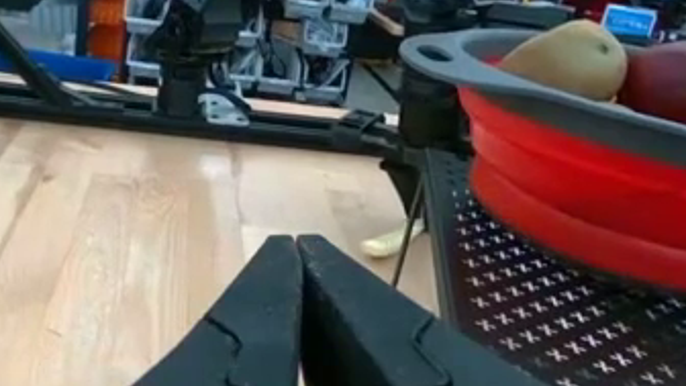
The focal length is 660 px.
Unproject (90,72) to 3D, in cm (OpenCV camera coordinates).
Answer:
(-99.5, -47.5, 246.8)

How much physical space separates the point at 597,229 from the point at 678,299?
5.1 centimetres

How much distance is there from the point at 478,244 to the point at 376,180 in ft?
1.40

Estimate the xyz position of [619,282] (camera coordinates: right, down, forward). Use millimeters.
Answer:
(115, 37, 306)

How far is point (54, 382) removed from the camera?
363 mm

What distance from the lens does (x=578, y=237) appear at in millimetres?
300

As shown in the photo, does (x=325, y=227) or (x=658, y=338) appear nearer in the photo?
(x=658, y=338)

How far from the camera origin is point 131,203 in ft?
1.91

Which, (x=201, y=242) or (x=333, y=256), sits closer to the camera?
(x=333, y=256)

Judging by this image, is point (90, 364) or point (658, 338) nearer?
point (658, 338)

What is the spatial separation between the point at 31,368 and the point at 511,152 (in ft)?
0.95

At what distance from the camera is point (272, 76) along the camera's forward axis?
8.221ft

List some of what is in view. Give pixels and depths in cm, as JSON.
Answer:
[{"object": "brown fruit", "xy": [566, 60], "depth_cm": 33.4}]

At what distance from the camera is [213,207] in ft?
2.00

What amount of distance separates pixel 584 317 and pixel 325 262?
0.714ft

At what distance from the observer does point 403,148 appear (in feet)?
1.98

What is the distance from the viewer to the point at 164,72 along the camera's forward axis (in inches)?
29.56

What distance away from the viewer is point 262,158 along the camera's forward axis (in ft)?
2.45
